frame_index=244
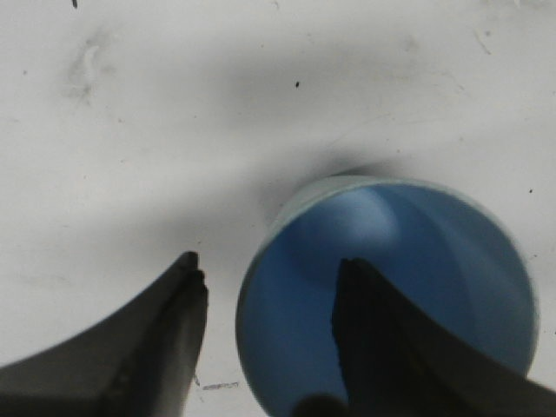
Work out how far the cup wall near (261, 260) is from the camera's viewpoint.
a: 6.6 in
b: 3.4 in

a

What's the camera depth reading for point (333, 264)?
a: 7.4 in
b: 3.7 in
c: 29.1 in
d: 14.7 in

a

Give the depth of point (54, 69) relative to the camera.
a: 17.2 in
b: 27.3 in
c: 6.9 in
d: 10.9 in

c

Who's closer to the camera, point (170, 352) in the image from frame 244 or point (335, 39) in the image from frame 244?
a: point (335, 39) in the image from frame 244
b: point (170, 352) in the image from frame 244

b

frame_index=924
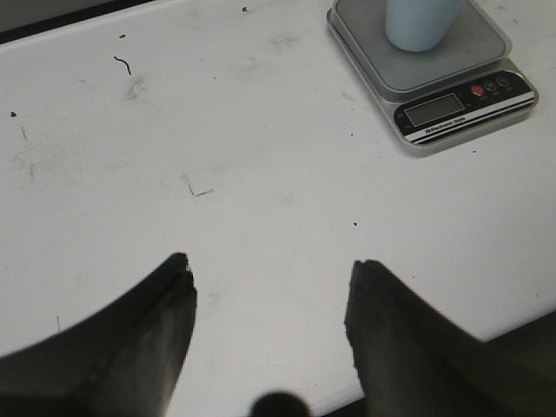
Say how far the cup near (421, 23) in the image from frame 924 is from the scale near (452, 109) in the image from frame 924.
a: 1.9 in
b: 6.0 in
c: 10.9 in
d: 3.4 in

d

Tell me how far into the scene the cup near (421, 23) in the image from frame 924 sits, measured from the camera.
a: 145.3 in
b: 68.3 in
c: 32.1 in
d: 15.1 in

d

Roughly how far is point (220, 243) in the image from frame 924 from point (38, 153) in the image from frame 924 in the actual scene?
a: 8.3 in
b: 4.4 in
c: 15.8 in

a

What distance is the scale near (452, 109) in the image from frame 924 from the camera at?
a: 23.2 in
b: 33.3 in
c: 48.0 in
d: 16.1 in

d

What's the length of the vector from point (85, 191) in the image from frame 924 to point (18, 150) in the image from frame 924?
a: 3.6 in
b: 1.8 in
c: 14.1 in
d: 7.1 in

a

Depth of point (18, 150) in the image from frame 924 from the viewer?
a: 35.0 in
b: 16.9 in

b

